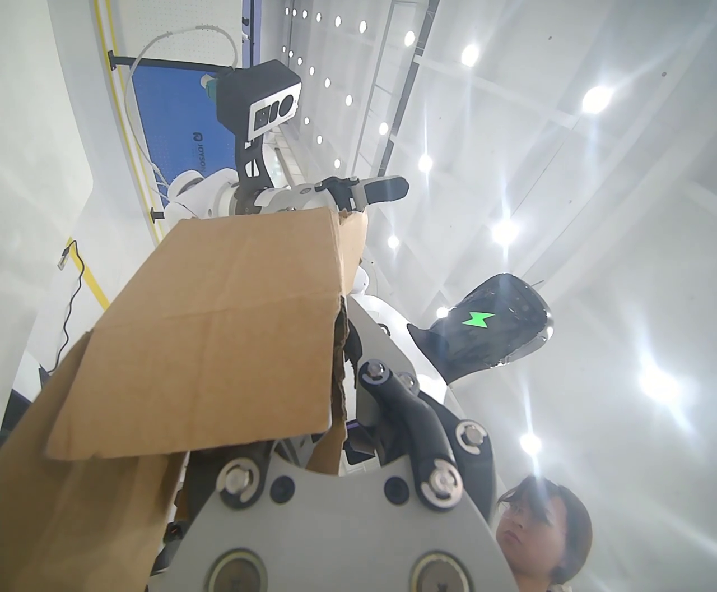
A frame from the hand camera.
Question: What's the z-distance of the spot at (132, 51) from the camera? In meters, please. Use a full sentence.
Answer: The z-distance from the camera to the spot at (132, 51) is 1.98 metres.

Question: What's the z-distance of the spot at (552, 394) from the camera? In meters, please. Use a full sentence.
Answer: The z-distance from the camera to the spot at (552, 394) is 3.61 metres.

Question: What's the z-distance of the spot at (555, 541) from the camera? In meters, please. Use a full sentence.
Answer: The z-distance from the camera to the spot at (555, 541) is 0.53 metres.

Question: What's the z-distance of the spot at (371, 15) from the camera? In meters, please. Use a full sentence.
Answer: The z-distance from the camera to the spot at (371, 15) is 4.75 metres.

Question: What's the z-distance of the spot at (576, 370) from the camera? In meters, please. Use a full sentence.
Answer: The z-distance from the camera to the spot at (576, 370) is 3.33 metres.

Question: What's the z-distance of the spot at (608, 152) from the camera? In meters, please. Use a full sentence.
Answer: The z-distance from the camera to the spot at (608, 152) is 2.83 metres.

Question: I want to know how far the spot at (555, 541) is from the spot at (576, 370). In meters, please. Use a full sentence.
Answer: The direct distance between the spot at (555, 541) and the spot at (576, 370) works out to 3.83 metres.

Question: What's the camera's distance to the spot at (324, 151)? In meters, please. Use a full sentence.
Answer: The spot at (324, 151) has a depth from the camera of 7.08 metres.

